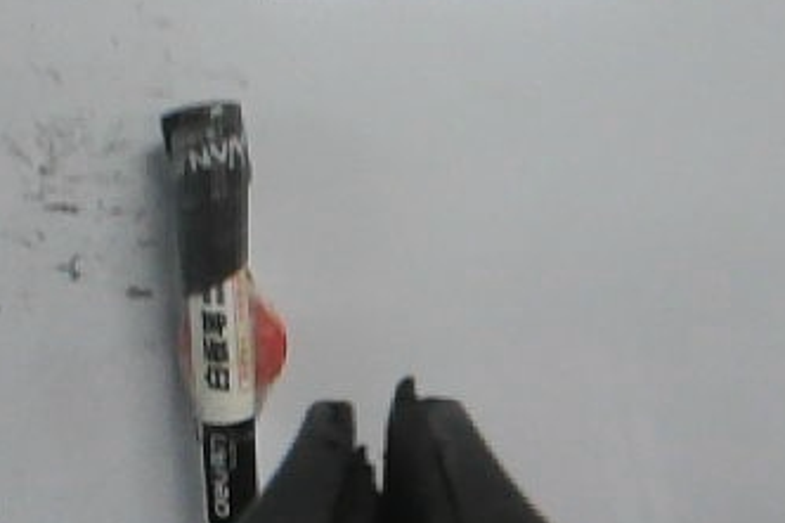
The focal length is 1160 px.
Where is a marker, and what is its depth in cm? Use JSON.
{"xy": [204, 133], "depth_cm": 29.1}
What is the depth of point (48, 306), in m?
0.318
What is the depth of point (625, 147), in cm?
33.6
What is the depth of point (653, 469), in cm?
35.4
